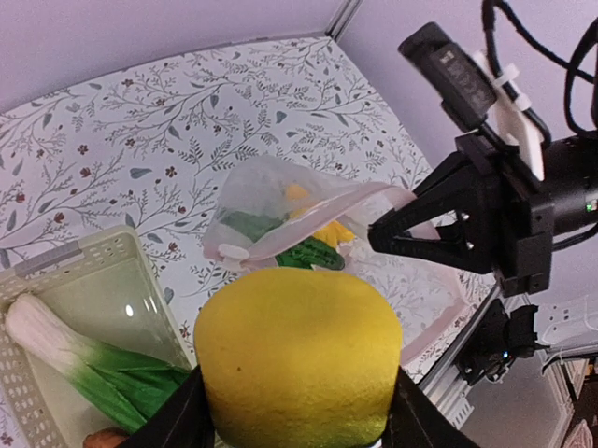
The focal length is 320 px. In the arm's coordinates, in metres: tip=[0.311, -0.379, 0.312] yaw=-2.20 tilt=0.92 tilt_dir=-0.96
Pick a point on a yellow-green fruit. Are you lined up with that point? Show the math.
Yellow-green fruit: at (297, 345)
Where the gripper would land if lowered vertically: (297, 380)
Offset right in the picture ≈ -0.010 m
Offset up in the picture ≈ 0.011 m
Picture right, in the arm's axes = (cos(yaw), sin(yaw)) = (cos(-2.20), sin(-2.20)) = (-0.589, -0.808)
Picture up, in the arm's axes = (-sin(yaw), cos(yaw)) = (0.808, -0.589)
Move = offset right × picture right + offset up × picture up = -0.010 × (-0.589, -0.808) + 0.011 × (0.808, -0.589) = (0.015, 0.002) m
New position = tip + move = (0.311, -0.379) + (0.015, 0.002) = (0.326, -0.377) m
Length of the move = √(0.015² + 0.002²) = 0.015 m
Lined up (within 0.02 m)? 0.015 < 0.02, so yes
